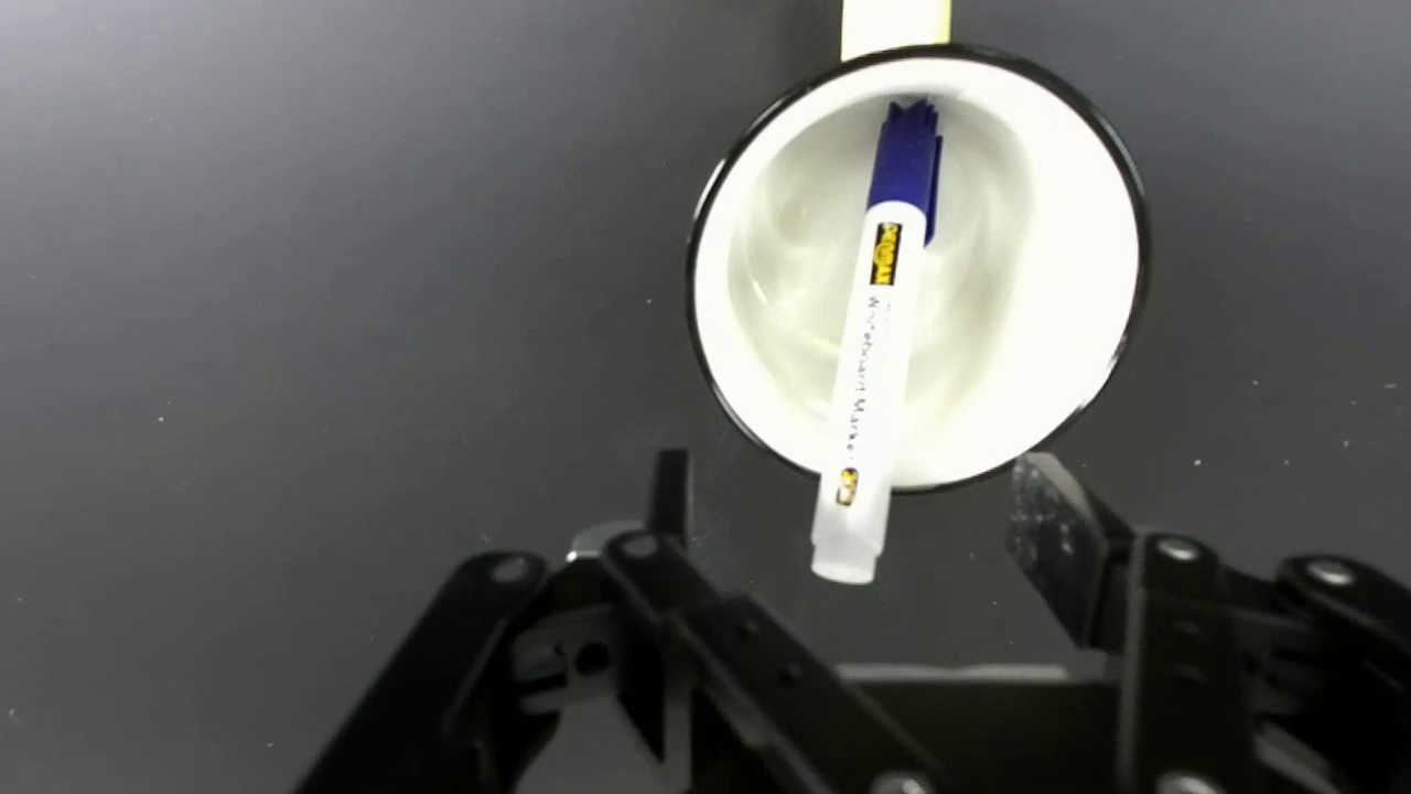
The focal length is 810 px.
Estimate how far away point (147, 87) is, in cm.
24.8
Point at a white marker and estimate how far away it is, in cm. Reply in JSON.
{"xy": [875, 332], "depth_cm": 18.7}
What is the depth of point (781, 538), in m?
0.291
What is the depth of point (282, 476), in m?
0.294
